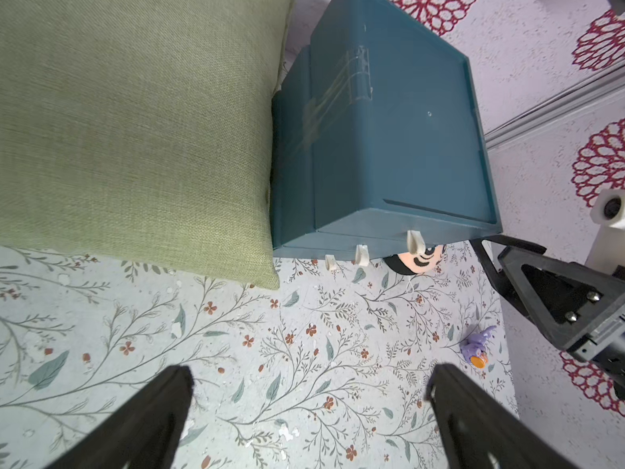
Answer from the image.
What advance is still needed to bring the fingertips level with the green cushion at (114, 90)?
~15 cm
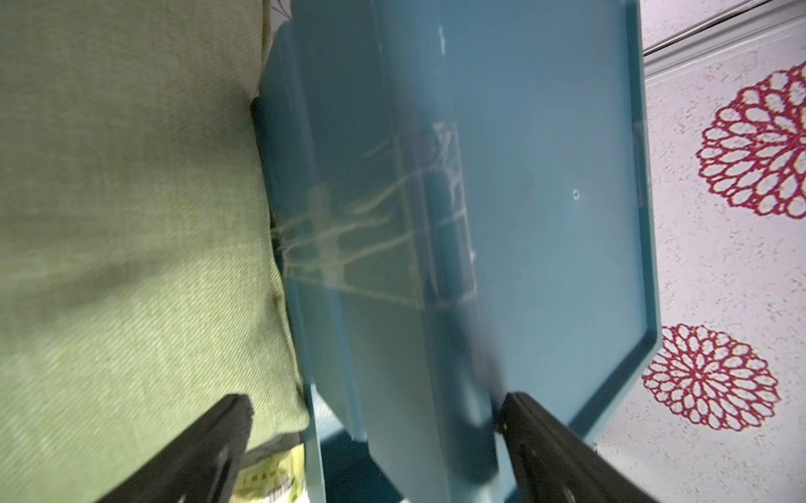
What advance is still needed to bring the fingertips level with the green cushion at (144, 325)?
~3 cm
